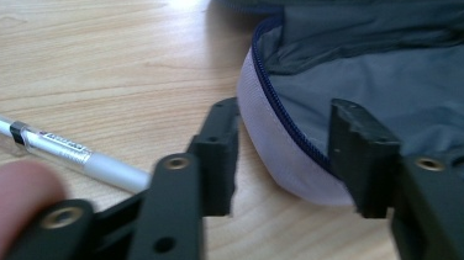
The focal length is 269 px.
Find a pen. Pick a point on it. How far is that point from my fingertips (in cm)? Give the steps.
Where the fingertips would meet: at (282, 120), depth ≈ 11.2 cm
Pen: at (70, 152), depth ≈ 12.7 cm
Forward = object depth - fingertip depth = 12.7 - 11.2 = 1.5 cm
Right of the fingertips ≈ -9.9 cm
Down from the fingertips ≈ 1.5 cm
Straight-line distance = √(forward² + right² + down²) = √(1.5² + (-9.9)² + 1.5²) = 10.1 cm
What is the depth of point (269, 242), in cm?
12.7
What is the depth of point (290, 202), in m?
0.138
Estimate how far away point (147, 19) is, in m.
0.192
